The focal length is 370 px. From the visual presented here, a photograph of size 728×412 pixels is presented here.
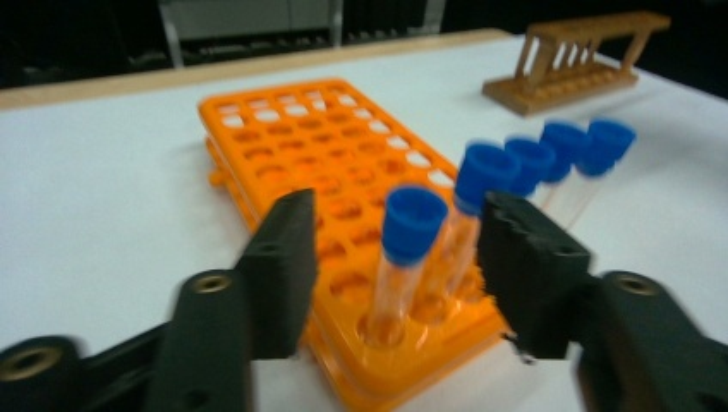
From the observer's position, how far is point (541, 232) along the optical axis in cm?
7.7

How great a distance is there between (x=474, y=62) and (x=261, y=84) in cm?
30.3

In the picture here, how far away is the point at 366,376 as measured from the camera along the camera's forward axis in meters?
0.131

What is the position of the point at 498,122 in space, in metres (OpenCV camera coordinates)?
(0.144, -0.088, 0.392)

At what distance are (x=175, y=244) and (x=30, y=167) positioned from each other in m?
0.145

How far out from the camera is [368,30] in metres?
2.491

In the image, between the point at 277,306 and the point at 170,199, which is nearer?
the point at 277,306

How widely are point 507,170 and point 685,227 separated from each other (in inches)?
11.59

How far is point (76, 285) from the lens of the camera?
0.200 m

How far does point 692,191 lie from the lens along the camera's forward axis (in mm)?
328

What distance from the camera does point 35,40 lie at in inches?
59.07

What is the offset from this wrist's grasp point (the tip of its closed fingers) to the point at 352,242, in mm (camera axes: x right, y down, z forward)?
(-15, 11, 64)

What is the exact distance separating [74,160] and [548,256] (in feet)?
1.101

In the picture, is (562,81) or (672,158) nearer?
(672,158)

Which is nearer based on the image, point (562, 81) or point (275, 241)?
point (275, 241)

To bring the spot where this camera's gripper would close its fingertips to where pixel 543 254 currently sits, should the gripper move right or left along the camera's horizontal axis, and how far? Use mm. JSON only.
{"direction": "right", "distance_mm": 24}

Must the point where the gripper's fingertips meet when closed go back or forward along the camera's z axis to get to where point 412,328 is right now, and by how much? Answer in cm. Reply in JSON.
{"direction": "forward", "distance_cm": 3.4}

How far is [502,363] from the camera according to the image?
0.190m

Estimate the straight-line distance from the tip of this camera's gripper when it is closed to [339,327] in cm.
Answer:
5.4

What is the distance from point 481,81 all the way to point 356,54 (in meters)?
0.201

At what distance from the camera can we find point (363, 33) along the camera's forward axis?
8.158 feet

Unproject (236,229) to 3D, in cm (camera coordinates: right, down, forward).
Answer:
(-8.3, 1.5, 24.4)

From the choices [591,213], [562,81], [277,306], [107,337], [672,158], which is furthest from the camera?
[562,81]

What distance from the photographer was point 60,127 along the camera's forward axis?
1.029 ft

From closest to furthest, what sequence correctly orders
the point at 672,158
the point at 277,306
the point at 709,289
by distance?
1. the point at 277,306
2. the point at 709,289
3. the point at 672,158

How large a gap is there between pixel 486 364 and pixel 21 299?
0.795ft

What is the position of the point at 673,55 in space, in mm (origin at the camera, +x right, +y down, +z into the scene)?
(668, -323, 792)
